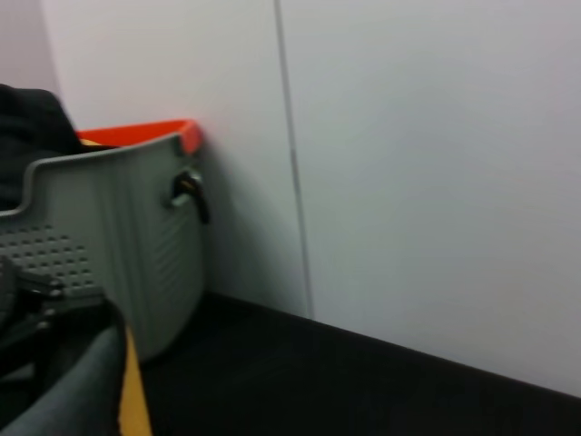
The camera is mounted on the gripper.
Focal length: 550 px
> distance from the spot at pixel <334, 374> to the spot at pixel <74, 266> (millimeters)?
~213 mm.
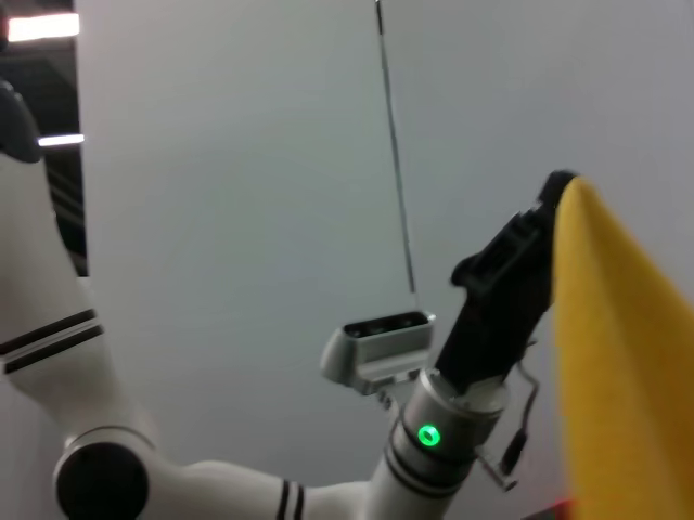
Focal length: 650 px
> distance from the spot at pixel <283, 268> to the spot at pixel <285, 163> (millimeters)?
~132 mm.
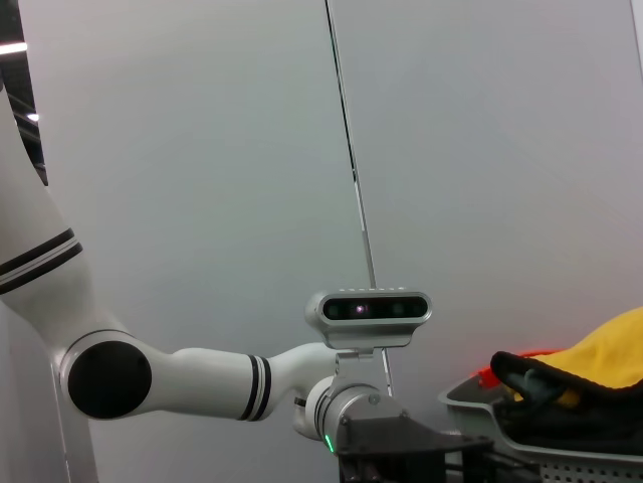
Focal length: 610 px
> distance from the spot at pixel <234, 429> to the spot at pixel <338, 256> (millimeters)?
~266 mm.
